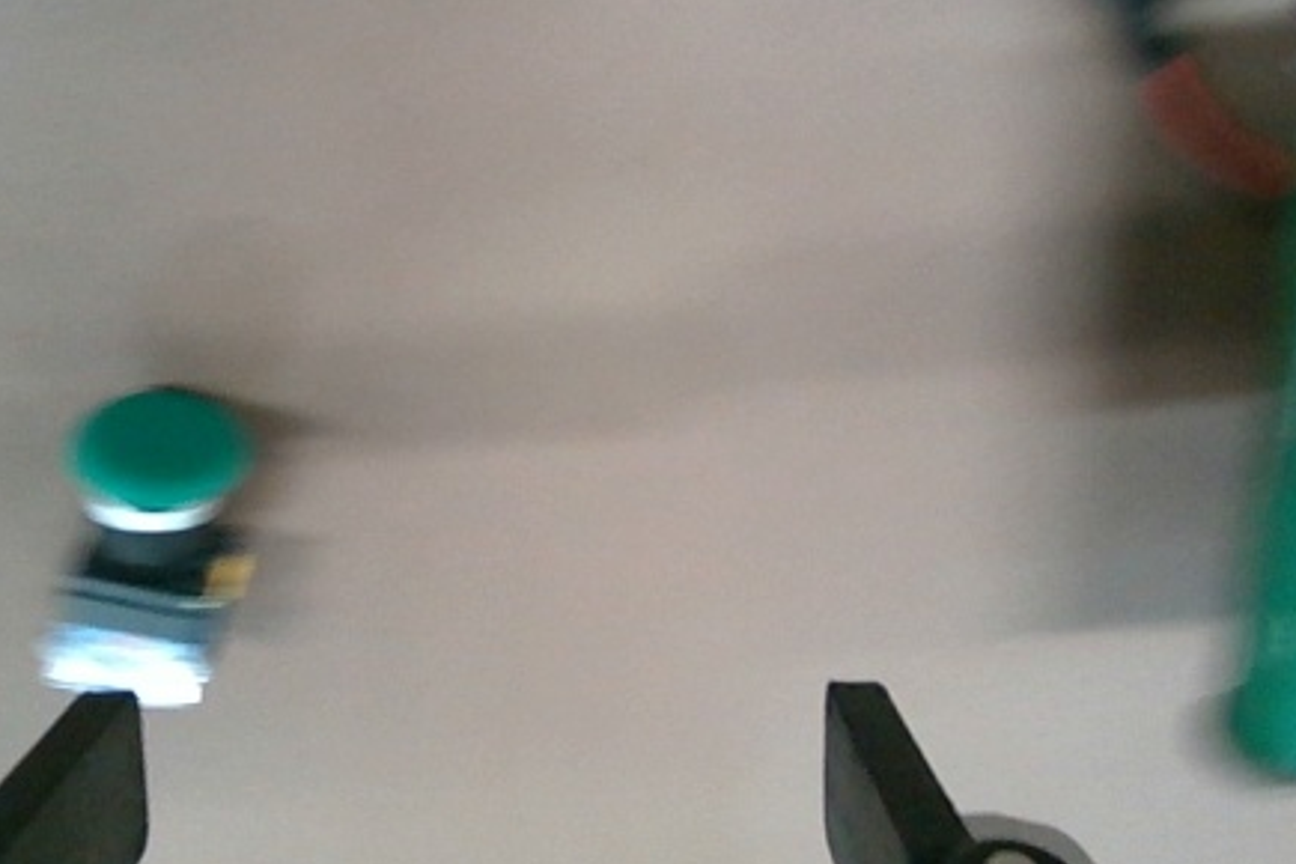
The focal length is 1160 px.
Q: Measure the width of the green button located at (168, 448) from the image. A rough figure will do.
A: I'd estimate 41 millimeters.
